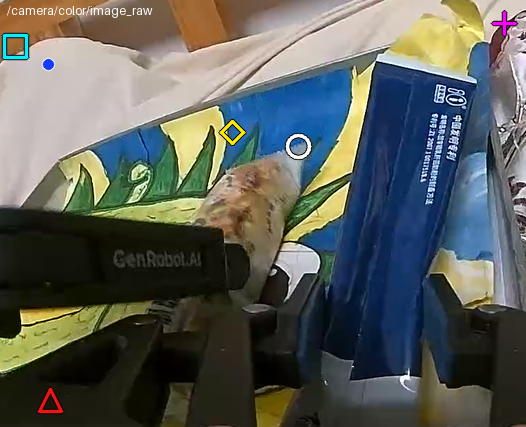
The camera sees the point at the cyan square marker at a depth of 55.6 cm.
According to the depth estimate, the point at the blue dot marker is 48.7 cm from the camera.
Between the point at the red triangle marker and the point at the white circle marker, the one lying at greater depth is the point at the white circle marker.
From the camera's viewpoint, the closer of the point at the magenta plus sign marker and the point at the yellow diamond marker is the point at the magenta plus sign marker.
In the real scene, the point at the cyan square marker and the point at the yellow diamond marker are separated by 37.0 cm, point to point.
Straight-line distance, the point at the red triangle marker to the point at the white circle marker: 26.4 cm.
